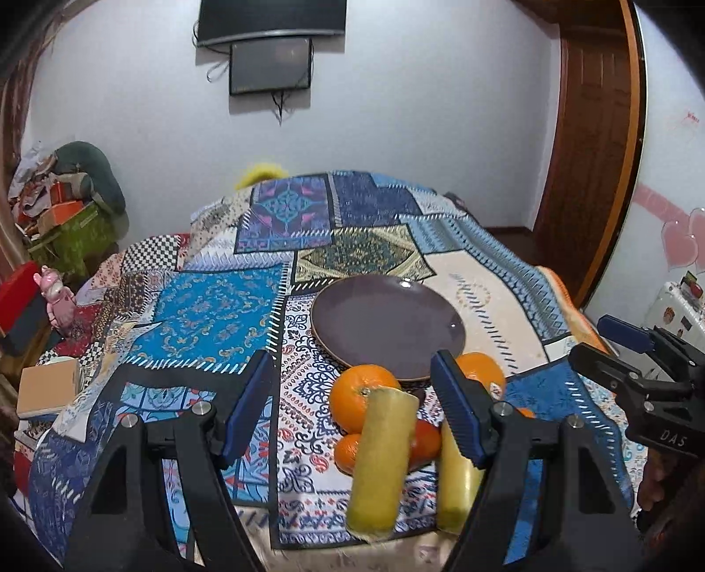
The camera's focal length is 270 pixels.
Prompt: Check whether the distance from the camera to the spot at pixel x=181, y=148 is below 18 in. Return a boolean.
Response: False

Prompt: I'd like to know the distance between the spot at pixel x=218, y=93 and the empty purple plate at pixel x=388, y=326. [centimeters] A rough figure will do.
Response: 138 cm.

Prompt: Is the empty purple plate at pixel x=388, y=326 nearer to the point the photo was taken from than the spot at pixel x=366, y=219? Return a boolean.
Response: True

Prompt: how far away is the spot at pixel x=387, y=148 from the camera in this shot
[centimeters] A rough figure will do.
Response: 140 cm.

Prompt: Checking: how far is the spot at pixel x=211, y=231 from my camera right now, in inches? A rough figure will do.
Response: 23 in.

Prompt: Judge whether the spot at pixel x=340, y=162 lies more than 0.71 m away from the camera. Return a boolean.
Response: True

